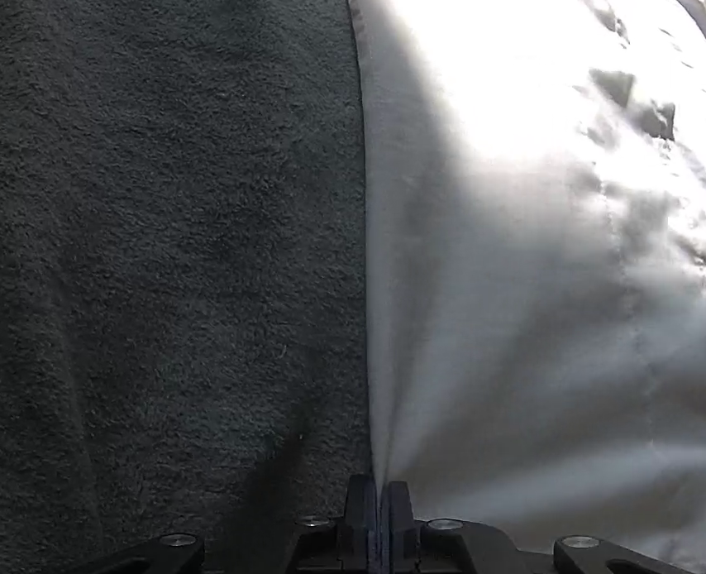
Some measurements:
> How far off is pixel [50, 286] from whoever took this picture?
Approx. 5.1 in
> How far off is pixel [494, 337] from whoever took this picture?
Approx. 7.2 in
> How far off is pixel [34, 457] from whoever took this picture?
Approx. 4.5 in
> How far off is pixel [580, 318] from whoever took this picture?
Approx. 8.1 in
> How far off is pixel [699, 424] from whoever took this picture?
Approx. 9.2 in
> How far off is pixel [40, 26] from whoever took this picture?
Approx. 5.9 in
